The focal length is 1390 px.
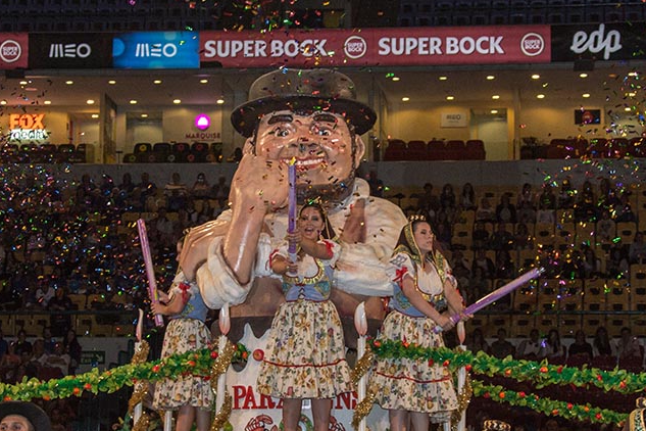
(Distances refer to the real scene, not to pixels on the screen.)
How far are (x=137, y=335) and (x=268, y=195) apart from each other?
1489 millimetres

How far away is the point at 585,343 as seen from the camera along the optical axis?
1852cm

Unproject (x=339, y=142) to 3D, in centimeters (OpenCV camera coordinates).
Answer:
(11, -49, 947)

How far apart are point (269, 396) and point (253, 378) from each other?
439 millimetres

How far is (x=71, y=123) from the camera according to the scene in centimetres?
2995

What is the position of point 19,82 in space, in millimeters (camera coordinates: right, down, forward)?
(-5978, -2636, 27308)

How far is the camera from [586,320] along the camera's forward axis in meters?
19.4

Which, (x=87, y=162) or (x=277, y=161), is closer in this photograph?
(x=277, y=161)

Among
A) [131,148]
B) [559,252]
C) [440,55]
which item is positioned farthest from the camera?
[131,148]

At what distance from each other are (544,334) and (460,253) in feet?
10.9

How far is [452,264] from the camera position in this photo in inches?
847

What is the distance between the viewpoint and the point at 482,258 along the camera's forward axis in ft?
70.0

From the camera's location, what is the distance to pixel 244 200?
28.6ft

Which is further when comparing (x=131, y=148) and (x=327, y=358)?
(x=131, y=148)

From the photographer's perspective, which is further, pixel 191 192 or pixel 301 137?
pixel 191 192

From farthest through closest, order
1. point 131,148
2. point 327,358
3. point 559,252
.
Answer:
point 131,148 > point 559,252 > point 327,358

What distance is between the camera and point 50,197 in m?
21.8

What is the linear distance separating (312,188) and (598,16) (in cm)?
1806

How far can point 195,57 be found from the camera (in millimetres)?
25435

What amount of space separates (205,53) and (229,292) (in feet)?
56.4

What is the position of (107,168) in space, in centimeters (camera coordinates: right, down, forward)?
(-400, -89, 2578)

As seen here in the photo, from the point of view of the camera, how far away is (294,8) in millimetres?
24064

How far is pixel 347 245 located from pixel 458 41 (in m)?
16.7
